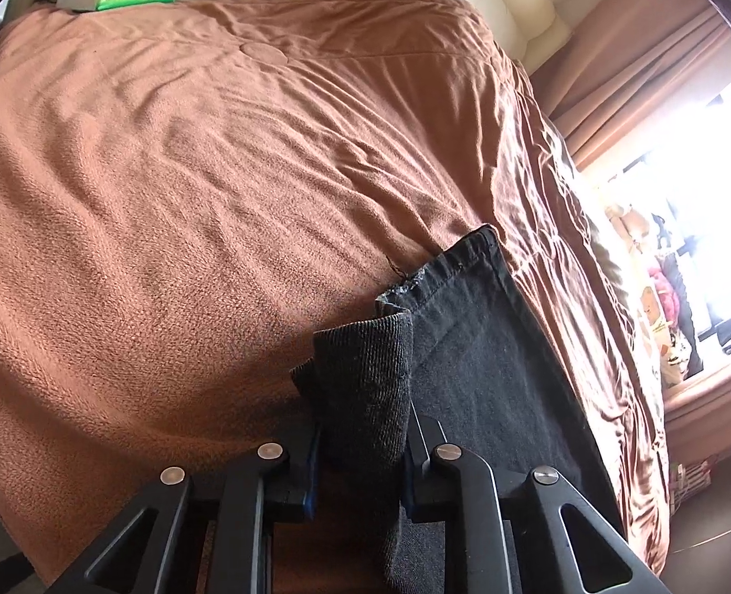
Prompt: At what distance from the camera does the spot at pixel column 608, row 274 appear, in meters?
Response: About 0.750 meters.

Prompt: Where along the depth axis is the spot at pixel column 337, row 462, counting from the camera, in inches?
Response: Maybe 3.5 inches.

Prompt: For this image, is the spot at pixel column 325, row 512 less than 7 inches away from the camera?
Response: yes

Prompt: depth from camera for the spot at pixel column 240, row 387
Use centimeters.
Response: I'd estimate 10.2 centimeters.

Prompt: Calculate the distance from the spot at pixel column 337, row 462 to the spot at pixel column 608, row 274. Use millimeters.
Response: 991 millimeters or so.

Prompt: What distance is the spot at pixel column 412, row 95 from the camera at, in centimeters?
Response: Maybe 34.1 centimeters.

